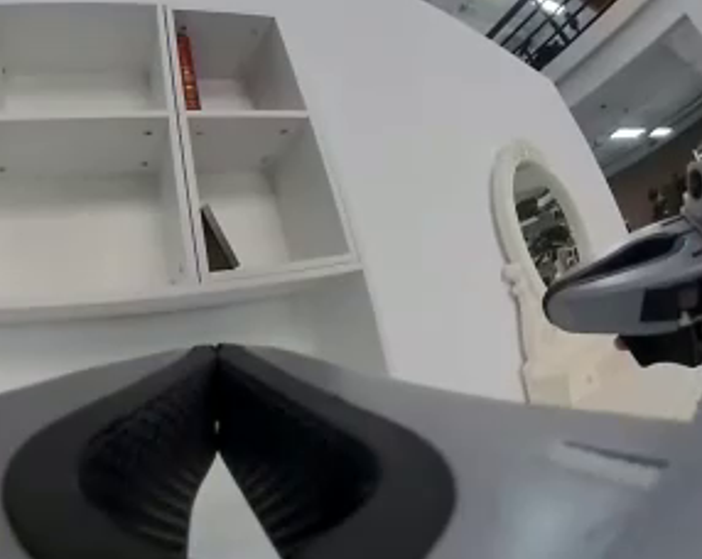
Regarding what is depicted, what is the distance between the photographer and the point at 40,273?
582 mm

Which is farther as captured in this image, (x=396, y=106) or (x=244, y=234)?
(x=396, y=106)

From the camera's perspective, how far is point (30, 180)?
580 mm

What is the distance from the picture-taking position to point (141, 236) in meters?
0.707

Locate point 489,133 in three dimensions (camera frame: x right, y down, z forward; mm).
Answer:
(597, -559, 1500)

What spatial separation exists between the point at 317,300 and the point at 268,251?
161 millimetres

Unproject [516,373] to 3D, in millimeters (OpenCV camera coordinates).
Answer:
(512, 299, 1223)

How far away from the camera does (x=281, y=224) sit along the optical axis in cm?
88.9

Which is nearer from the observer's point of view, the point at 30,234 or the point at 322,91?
the point at 30,234

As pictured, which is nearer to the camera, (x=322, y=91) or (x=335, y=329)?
(x=335, y=329)

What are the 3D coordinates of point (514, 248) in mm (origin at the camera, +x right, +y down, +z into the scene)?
(541, -81, 1284)

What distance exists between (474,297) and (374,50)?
3.113 ft

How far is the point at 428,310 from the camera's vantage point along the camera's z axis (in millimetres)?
1085

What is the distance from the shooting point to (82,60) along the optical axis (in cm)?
61.6

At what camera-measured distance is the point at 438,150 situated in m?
1.285

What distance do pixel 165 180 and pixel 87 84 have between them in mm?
407

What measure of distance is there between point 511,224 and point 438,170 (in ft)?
1.019

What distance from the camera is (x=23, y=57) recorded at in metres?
0.520

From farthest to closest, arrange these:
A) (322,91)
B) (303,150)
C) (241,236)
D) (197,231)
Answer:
(322,91)
(241,236)
(303,150)
(197,231)

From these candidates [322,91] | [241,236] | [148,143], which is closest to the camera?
[148,143]

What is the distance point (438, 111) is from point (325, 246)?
2.997 feet

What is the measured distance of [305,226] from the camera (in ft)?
2.615

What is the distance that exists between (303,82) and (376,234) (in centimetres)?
46.7
